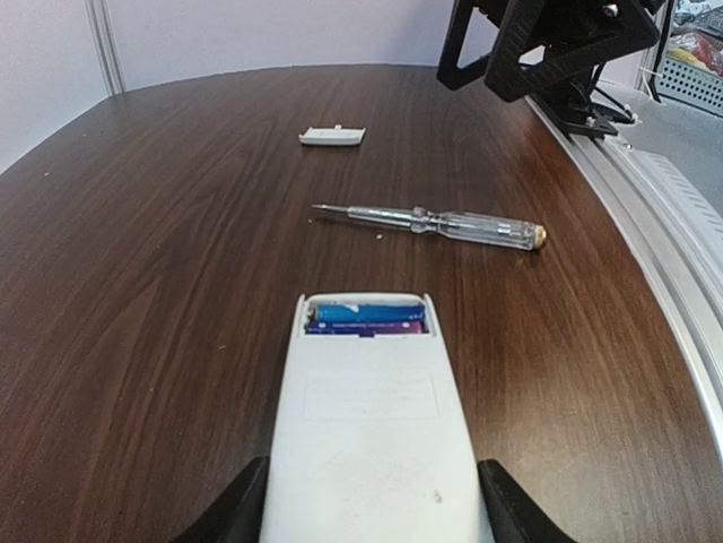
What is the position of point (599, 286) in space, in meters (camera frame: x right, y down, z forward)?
(0.118, 0.002, 0.173)

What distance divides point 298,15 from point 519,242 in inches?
21.37

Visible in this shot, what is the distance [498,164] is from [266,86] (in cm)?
33.7

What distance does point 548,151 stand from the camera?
0.288 metres

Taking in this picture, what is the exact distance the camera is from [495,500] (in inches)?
2.61

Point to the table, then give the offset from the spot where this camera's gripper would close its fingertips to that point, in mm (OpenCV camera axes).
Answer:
(137, 294), offset (-124, -47, 81)

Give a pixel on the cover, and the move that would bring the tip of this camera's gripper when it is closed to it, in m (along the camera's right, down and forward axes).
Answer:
[333,136], offset (-0.031, -0.171, 0.198)

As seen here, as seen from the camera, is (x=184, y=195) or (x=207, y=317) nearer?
(x=207, y=317)

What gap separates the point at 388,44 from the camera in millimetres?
518

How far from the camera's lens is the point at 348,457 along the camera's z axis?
78 millimetres

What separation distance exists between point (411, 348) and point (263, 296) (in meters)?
0.088

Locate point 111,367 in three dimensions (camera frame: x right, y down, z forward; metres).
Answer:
(-0.118, 0.038, 0.142)

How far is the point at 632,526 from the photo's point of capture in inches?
3.58

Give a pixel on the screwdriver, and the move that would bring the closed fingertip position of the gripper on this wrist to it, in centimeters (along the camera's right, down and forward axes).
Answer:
(435, 222), offset (3.3, -8.6, 10.9)

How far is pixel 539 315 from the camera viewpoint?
0.528 ft

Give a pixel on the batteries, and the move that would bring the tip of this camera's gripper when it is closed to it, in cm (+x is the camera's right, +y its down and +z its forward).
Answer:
(367,318), offset (-0.2, -4.1, 3.6)

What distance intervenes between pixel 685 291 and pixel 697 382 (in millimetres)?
65

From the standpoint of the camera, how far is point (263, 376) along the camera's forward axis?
0.142 metres

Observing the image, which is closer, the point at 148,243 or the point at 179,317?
the point at 179,317

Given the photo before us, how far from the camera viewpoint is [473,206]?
0.223 meters

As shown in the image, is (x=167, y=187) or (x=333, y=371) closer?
(x=333, y=371)

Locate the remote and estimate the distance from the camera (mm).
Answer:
(367, 434), 83 mm
